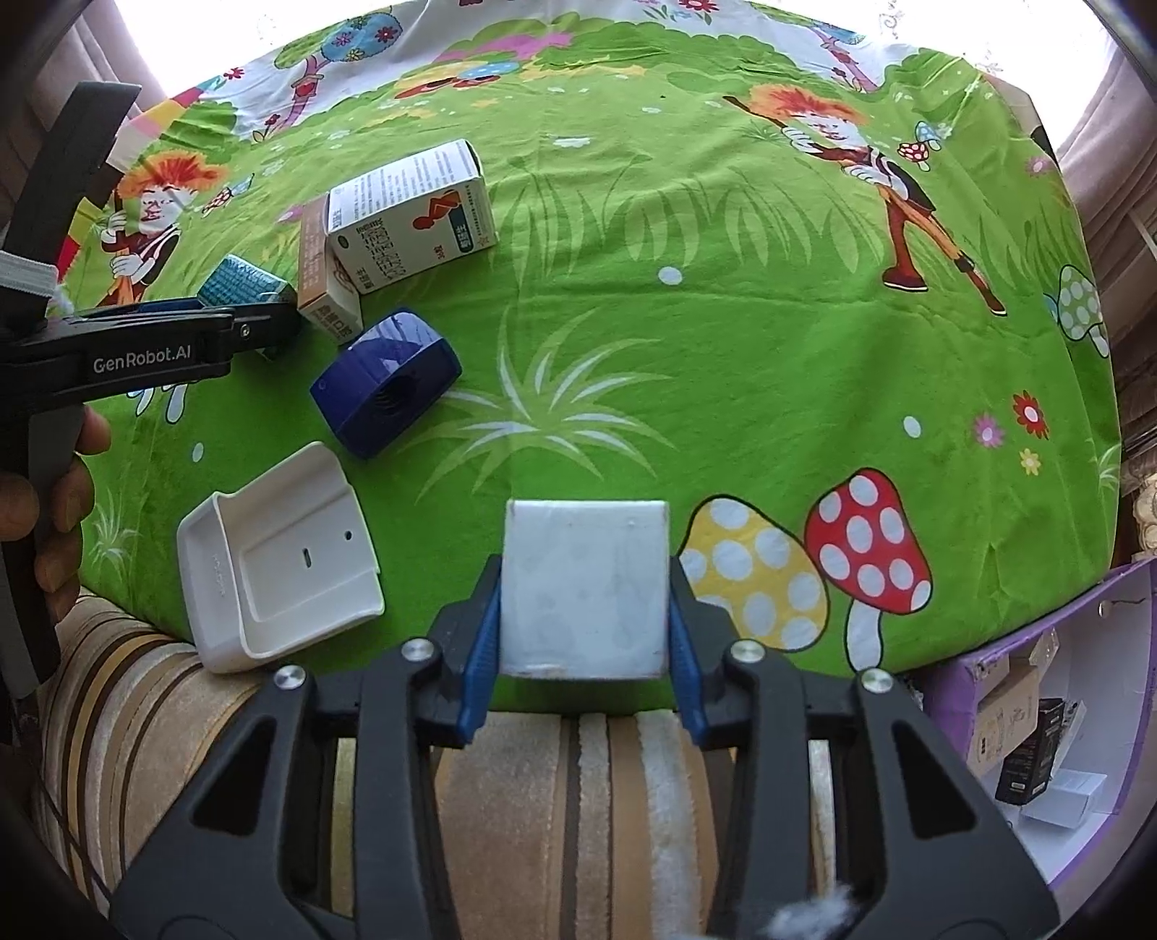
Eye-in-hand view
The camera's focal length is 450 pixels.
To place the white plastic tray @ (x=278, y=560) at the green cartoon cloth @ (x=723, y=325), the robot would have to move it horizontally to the right in the image.
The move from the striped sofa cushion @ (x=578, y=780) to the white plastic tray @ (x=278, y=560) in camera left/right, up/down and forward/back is 113 mm to the left, 40 mm up and 47 mm forward.
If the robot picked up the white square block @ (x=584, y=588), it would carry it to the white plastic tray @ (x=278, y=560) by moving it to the left in the frame.
